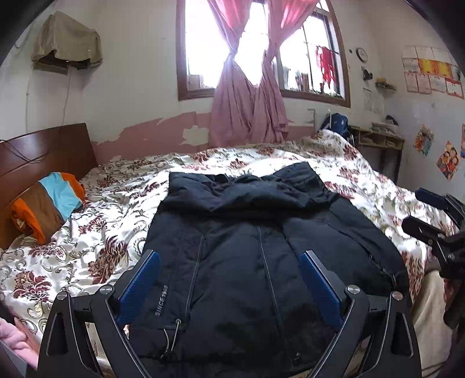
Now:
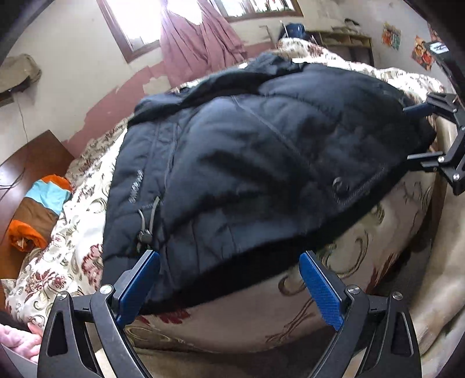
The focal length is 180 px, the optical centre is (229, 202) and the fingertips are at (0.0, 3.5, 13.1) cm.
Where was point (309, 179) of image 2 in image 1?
[281, 349]
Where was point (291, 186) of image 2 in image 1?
[266, 353]
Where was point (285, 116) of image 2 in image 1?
[288, 295]
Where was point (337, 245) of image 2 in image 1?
out of view
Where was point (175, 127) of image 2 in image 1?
[201, 240]
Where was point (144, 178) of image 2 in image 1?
[168, 294]
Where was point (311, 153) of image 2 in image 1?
[290, 332]
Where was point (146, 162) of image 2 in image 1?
[171, 274]
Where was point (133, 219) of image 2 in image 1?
[160, 334]
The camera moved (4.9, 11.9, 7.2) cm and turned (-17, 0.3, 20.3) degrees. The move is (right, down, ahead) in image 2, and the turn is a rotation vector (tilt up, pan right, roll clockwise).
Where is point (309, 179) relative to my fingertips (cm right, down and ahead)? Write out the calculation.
Same point in image 1: (281, 349)
Lens distortion: too large to triangulate
Estimated depth ≈ 14.3 cm
Right of the camera ≈ 6.9 cm
Down from the camera ≈ -2.0 cm
From the fingertips = (right, down, depth) − fingertips = (6.9, -2.0, 14.3) − (0.0, 3.5, 13.1) = (6.9, -5.5, 1.2) cm
Between the fingers? no
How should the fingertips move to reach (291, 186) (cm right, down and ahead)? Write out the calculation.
Same point in image 1: (266, 353)
Lens distortion: too large to triangulate
Estimated depth ≈ 13.8 cm
Right of the camera ≈ 5.0 cm
Down from the camera ≈ -1.3 cm
From the fingertips = (right, down, depth) − fingertips = (5.0, -1.3, 13.8) − (0.0, 3.5, 13.1) = (5.0, -4.8, 0.7) cm
Between the fingers? no
